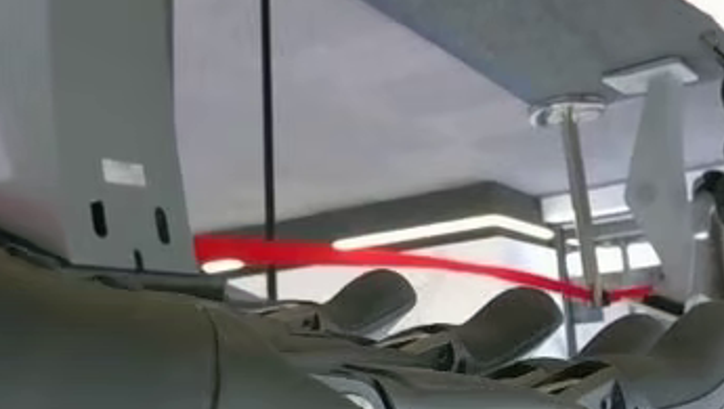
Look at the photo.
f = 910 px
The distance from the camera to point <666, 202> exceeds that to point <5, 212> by 235.5 cm.
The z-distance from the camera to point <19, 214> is 110.4 cm.
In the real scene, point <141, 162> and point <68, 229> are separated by 15.1 cm, point to point.
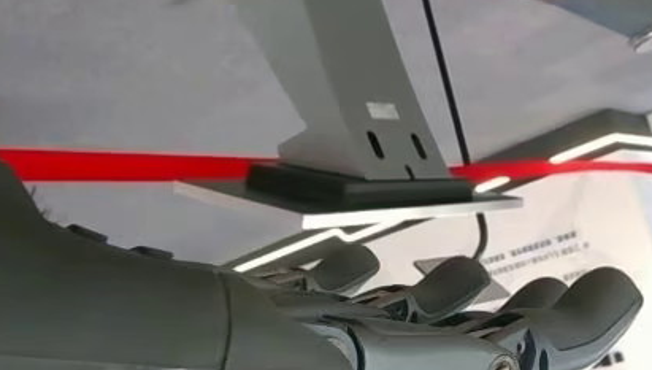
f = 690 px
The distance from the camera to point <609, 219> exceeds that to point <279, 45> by 381.2 cm.
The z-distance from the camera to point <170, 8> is 233.9 cm.
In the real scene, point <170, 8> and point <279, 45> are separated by 134.3 cm, point to point.
